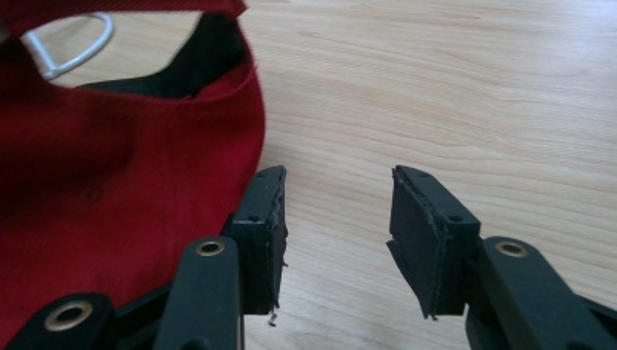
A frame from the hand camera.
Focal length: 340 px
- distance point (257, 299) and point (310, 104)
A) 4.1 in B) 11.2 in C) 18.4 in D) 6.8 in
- D
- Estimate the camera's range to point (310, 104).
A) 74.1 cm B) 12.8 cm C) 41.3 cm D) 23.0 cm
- D
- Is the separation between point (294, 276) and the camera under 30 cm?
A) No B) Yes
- B
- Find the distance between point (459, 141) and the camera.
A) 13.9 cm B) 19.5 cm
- B
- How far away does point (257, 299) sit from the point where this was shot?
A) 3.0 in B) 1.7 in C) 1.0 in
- A
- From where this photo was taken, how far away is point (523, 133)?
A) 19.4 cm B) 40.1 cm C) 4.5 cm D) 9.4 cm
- A
